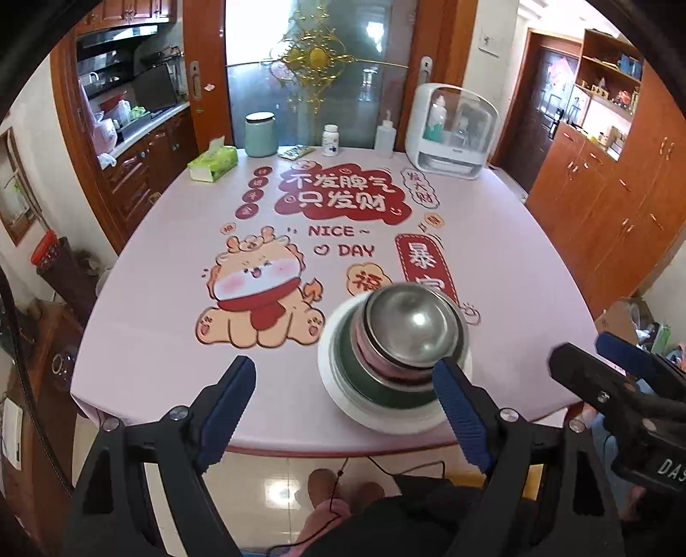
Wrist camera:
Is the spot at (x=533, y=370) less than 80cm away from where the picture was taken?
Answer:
Yes.
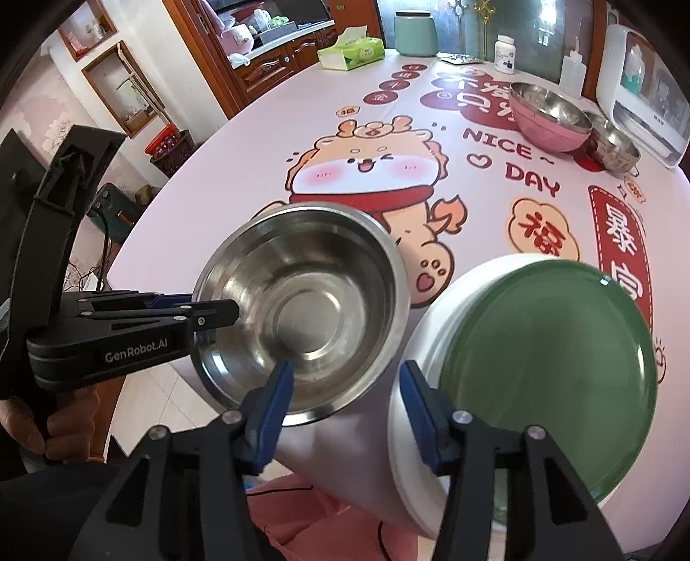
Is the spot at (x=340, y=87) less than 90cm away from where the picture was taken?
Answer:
Yes.
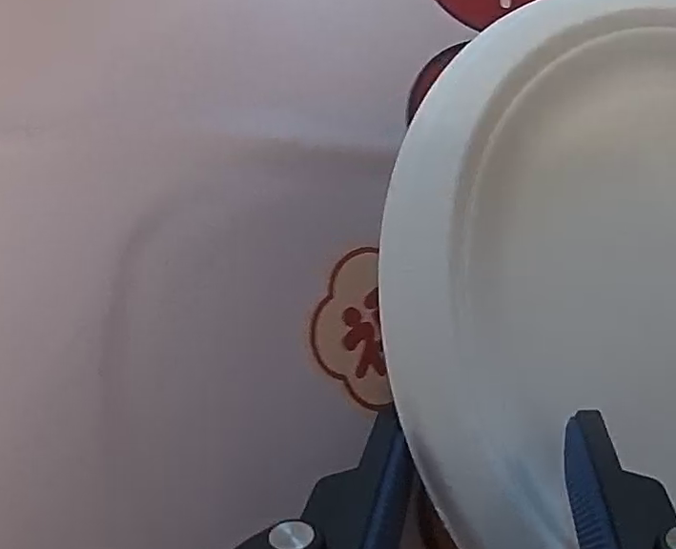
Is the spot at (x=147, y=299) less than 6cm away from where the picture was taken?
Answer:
No.
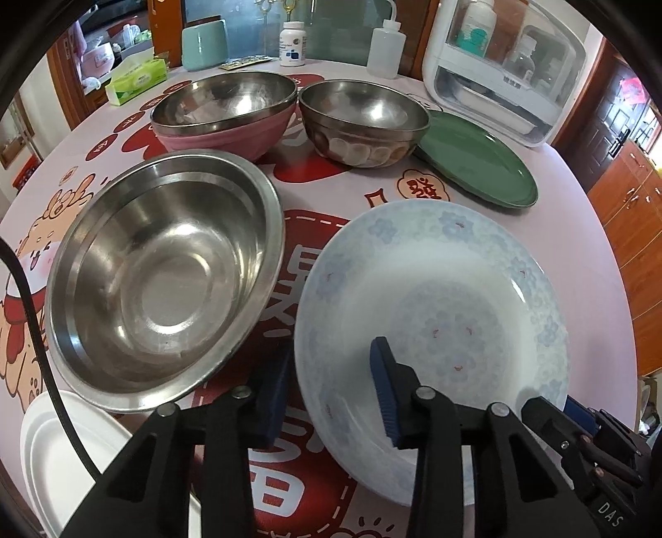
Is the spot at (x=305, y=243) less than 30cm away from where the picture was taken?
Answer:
Yes.
